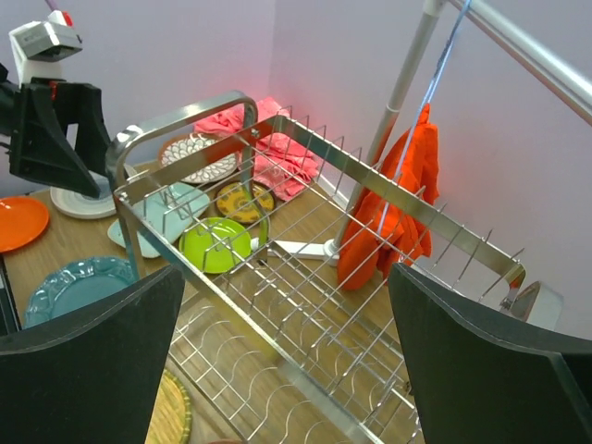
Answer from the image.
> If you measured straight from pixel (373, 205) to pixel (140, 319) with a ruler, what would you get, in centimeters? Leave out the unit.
43.8
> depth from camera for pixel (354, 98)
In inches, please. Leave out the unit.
32.4
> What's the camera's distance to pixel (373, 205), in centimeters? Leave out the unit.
51.7
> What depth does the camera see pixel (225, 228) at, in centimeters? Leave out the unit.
81.4
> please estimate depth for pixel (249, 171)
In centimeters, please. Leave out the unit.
54.2
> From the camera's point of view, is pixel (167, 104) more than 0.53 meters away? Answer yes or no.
Yes.
